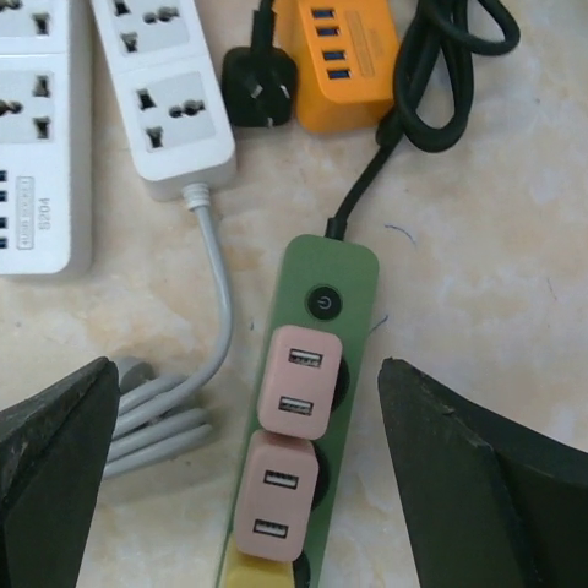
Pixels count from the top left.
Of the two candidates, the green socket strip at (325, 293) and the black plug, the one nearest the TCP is the green socket strip.
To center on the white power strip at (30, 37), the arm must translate left.
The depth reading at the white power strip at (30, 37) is 24.3 cm.
